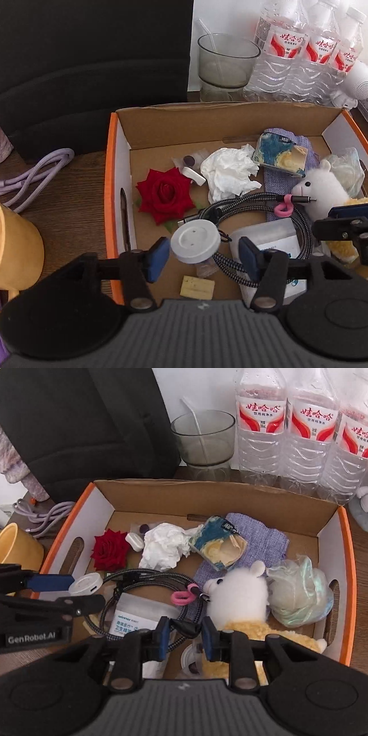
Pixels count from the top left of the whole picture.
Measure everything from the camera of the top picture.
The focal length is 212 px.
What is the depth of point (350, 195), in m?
0.229
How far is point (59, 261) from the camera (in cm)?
18.9
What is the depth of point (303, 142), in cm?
28.0
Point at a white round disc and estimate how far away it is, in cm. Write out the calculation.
Location: (195, 241)
Edge pixels: (173, 252), (218, 231)
Apparent span = √((218 − 173)² + (252 − 231)²) = 50 px
Actual span ≈ 3.6 cm
Depth = focal length × actual span ÷ apparent span = 212 × 3.6 ÷ 50 = 15.3 cm
